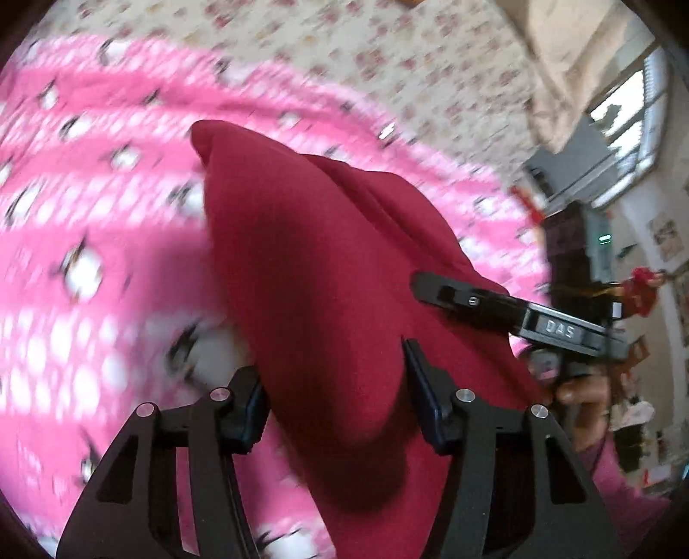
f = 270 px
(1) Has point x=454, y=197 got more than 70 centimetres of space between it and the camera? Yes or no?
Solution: No.
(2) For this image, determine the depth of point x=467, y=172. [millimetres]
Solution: 536
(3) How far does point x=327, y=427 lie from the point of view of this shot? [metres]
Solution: 0.082
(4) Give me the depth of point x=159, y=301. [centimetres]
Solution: 13.9
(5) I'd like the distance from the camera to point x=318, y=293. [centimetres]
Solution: 9.1
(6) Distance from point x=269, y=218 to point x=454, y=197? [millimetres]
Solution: 505
